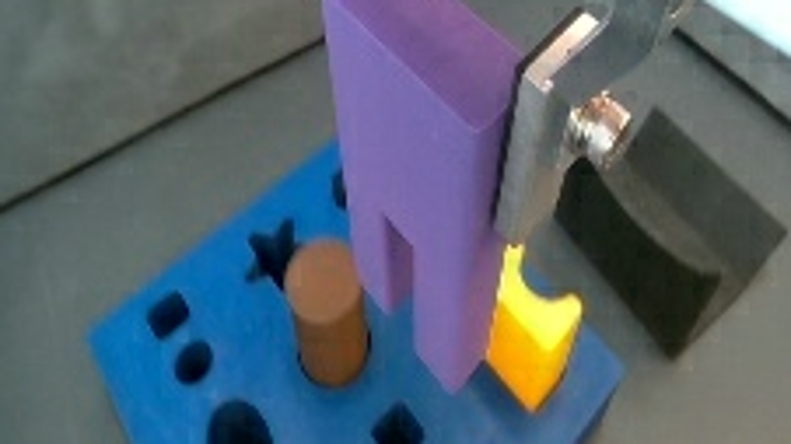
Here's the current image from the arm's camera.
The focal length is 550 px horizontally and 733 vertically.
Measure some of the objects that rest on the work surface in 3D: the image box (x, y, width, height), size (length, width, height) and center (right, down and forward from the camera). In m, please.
- black curved block: [556, 108, 232, 249], [0.117, 0.112, 0.067], [0.200, -0.005, 0.392] m

